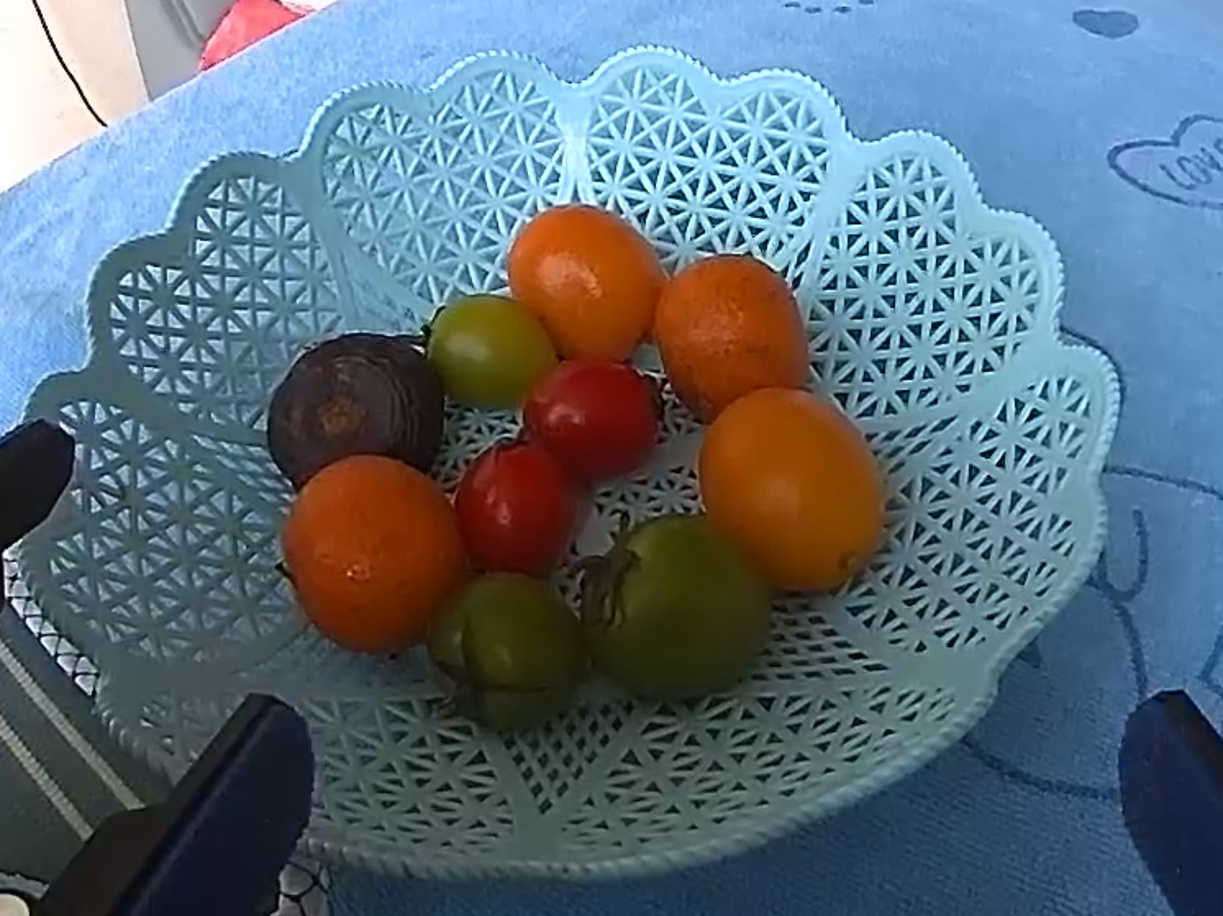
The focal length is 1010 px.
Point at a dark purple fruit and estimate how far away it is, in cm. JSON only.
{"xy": [350, 395], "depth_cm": 21.1}
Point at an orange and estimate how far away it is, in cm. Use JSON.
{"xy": [786, 469], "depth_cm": 19.6}
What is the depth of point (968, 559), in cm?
18.8
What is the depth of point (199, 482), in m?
0.201
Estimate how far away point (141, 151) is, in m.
0.345
